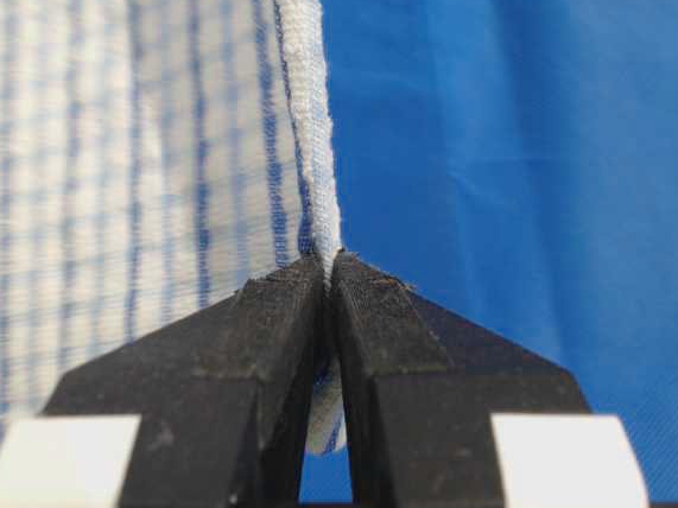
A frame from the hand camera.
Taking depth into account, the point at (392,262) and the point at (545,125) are 66mm apart.
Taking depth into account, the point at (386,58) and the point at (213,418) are 191mm apart.
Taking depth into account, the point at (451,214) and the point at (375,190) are 25mm apart.
